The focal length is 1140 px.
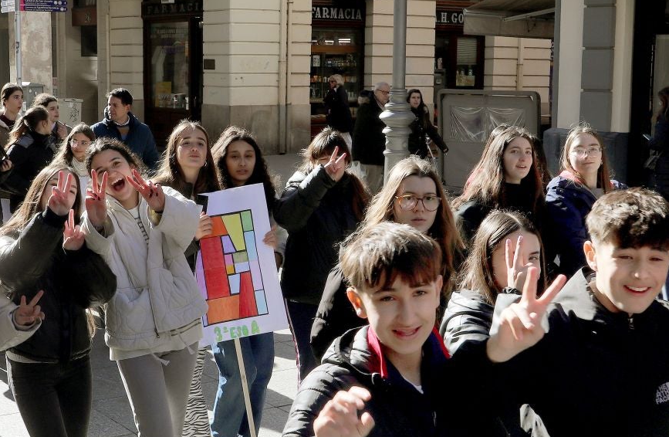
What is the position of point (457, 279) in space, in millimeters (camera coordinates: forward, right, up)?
(4545, 488, -246)

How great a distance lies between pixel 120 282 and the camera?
16.8 ft

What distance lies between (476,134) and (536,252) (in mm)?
12105

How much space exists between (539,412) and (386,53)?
23.0 metres

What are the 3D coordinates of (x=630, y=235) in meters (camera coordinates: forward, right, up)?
(2.93, 0.76, -0.05)

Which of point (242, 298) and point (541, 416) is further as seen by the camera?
point (242, 298)

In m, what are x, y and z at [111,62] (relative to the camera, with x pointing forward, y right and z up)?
(27.33, -5.36, 3.74)

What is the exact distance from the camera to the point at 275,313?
6.12 m

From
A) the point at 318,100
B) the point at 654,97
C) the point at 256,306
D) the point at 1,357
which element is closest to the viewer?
the point at 256,306

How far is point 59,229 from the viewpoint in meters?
4.64

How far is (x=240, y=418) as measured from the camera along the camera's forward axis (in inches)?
249

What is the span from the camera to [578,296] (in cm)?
306

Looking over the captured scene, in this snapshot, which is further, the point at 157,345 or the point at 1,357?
the point at 1,357

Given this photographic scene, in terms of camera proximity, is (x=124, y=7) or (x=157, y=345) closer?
(x=157, y=345)

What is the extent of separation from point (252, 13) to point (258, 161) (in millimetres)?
17474

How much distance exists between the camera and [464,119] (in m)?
16.1

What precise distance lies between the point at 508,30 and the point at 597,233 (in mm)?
14043

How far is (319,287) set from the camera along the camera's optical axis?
6.24 m

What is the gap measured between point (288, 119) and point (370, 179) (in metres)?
6.58

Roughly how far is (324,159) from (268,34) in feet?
59.4

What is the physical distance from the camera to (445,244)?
482 centimetres

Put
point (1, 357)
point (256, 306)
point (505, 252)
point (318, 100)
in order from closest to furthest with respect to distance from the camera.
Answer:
point (505, 252) → point (256, 306) → point (1, 357) → point (318, 100)

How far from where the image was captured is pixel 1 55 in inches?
1177
